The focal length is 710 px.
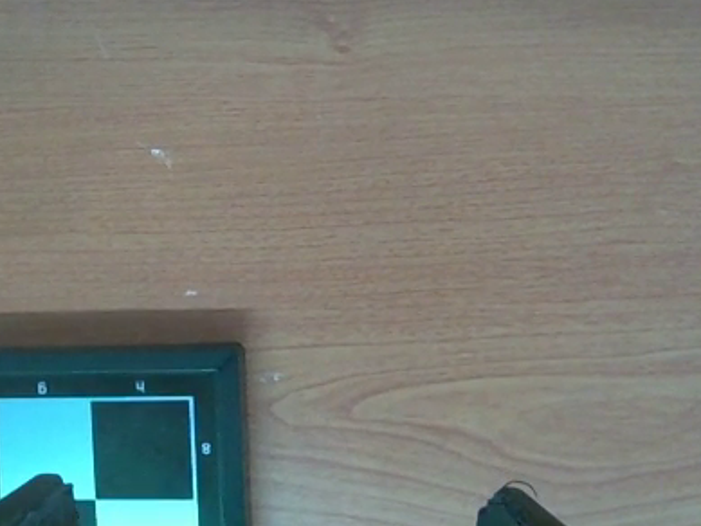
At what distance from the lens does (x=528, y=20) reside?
8.98 inches

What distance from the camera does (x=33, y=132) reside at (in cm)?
22.7

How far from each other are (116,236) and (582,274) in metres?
0.151

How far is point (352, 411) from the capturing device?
0.231m

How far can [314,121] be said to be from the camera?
22.8 centimetres

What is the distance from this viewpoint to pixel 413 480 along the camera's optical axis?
0.760 ft

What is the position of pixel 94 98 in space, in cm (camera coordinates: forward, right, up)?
(22.7, -8.5, 5.5)

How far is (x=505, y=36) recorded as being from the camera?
228 mm

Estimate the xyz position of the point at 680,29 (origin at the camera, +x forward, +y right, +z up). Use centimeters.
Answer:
(22.9, 10.1, 7.2)

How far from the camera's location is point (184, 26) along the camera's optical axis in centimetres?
22.7

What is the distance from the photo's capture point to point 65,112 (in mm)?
227

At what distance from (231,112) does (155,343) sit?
0.080 m

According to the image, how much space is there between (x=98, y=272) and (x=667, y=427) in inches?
7.48

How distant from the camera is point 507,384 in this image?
0.231 meters

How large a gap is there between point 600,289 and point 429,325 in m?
0.054

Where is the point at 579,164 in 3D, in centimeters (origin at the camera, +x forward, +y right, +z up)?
(23.0, 7.1, 3.1)

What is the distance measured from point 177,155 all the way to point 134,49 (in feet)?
0.125

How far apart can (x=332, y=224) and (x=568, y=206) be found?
0.074m
